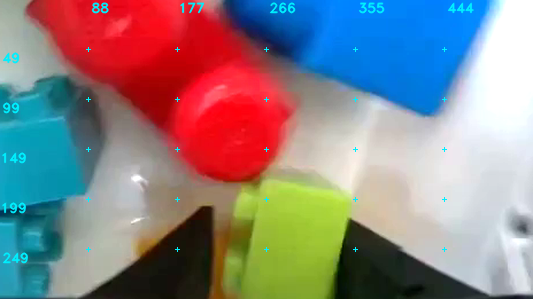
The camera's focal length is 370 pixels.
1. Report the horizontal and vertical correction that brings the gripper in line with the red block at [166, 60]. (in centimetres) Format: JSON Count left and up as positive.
{"left_cm": 2, "up_cm": 5}
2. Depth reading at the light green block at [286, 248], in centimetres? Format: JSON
{"answer_cm": 8}
